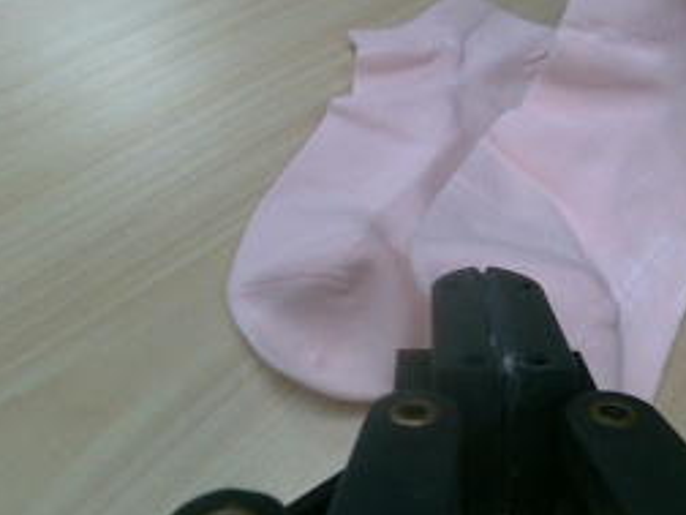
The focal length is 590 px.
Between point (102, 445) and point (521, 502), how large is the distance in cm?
12.7

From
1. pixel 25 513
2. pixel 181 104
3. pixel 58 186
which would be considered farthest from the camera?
pixel 181 104

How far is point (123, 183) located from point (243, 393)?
0.287 feet

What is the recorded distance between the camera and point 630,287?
0.555 ft

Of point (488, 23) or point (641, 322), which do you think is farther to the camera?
point (488, 23)

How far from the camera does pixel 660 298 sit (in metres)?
0.172

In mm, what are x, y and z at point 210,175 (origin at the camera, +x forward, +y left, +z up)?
(212, 44, 28)

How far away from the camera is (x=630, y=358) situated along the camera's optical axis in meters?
0.168

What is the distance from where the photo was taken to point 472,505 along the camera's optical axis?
0.074 meters

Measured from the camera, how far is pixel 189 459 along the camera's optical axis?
6.29 inches

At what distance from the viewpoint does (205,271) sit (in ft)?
0.626

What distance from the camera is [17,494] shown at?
158 millimetres

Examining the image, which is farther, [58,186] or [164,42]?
[164,42]

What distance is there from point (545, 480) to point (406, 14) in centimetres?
23.0

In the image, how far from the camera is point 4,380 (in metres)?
0.174

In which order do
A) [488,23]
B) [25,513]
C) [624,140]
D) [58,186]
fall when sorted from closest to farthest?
[25,513]
[624,140]
[58,186]
[488,23]

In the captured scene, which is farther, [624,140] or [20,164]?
[20,164]

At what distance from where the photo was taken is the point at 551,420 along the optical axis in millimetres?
71

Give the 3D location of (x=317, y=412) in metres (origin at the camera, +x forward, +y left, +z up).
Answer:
(0.165, 0.007, -0.043)

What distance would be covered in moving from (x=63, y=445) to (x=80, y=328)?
3.4cm

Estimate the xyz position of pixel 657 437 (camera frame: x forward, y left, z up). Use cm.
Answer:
(5.9, -3.4, -1.9)

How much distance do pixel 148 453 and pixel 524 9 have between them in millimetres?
232

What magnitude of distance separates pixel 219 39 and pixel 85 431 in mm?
159
